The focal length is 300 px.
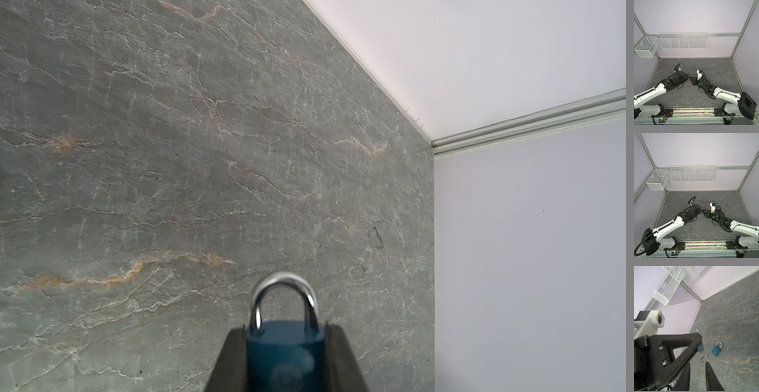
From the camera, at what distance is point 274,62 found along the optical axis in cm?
40.7

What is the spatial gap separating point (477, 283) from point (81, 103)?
72.9 centimetres

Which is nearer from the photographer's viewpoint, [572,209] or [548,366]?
[548,366]

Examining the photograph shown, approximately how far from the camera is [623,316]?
54.9cm

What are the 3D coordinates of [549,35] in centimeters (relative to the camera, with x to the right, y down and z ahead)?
(39.2, -25.5, 53.8)

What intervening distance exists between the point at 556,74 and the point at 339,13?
42.4 centimetres

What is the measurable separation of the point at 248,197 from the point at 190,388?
0.598ft

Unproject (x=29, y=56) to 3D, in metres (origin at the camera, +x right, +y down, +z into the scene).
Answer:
(-0.223, -0.102, 0.205)

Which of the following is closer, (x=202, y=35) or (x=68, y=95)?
(x=68, y=95)

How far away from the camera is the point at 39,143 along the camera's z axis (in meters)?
0.205

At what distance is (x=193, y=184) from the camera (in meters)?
0.296

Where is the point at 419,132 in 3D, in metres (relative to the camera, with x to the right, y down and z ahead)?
(0.250, -0.146, 0.745)

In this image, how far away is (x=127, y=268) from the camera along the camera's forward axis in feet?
0.795

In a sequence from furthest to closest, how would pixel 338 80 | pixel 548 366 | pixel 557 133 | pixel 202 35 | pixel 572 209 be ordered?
pixel 557 133 → pixel 572 209 → pixel 548 366 → pixel 338 80 → pixel 202 35

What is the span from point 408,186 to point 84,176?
58.2 cm

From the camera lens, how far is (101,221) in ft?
0.758

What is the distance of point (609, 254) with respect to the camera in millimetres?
583

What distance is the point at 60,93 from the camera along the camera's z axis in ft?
0.712

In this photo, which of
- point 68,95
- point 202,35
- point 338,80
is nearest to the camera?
point 68,95

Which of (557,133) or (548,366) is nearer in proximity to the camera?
(548,366)

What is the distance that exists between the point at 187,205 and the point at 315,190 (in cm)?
19.5

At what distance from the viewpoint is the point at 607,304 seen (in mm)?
564

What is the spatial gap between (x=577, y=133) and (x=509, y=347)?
0.420 metres
